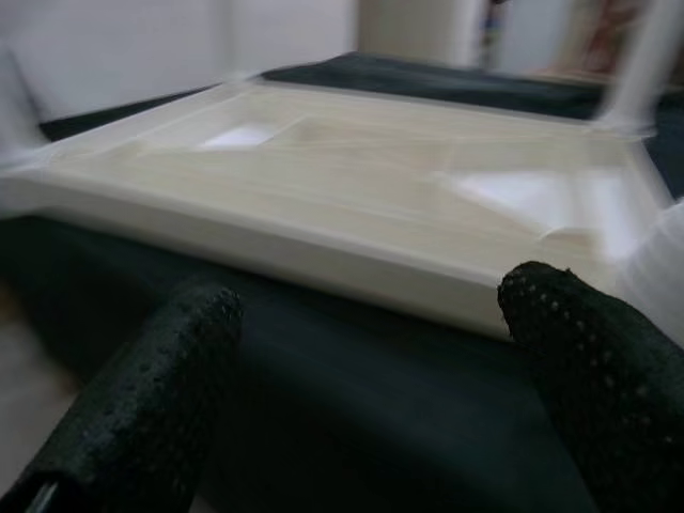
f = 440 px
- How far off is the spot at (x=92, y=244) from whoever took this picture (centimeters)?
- About 27.7 centimeters.
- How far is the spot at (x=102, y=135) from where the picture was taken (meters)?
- Its depth is about 0.367 meters.
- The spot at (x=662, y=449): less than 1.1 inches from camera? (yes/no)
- no
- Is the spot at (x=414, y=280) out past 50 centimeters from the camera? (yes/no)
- no
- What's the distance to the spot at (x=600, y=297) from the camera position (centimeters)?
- Around 7.7 centimeters.
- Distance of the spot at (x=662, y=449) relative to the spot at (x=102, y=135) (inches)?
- 16.5 inches or so.
